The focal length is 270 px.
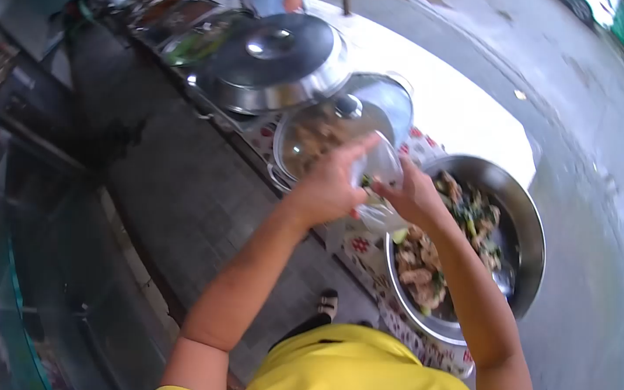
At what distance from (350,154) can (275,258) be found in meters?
0.142

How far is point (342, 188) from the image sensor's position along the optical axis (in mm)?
281

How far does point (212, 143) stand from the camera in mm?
1660

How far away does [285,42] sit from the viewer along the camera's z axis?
0.560m

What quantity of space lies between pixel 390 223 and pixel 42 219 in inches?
92.55

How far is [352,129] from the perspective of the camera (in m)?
0.545

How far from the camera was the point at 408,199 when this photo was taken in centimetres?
33.3

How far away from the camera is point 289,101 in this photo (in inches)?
24.39

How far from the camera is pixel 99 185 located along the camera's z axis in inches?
56.56

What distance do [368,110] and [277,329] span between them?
43.96 inches

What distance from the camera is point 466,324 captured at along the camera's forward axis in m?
0.270

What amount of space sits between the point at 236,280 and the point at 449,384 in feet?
0.839

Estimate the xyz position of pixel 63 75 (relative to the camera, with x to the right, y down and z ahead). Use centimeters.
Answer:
(-268.0, -143.6, 179.0)

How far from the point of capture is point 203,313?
0.269m

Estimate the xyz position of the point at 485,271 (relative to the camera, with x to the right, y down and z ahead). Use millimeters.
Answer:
(213, 87, 268)

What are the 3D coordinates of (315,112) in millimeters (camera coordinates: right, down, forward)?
(10, -179, 572)
